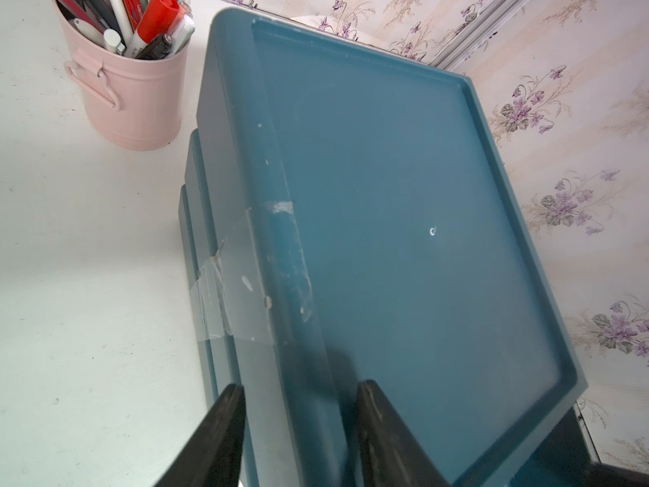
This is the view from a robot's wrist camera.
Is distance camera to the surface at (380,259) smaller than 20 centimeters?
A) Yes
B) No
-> A
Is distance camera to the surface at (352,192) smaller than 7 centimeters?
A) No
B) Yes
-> A
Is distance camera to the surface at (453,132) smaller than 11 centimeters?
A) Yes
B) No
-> B
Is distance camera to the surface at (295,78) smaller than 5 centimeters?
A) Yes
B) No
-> B
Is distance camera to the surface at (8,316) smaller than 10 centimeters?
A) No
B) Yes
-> A
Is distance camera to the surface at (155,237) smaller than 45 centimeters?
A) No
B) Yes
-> B
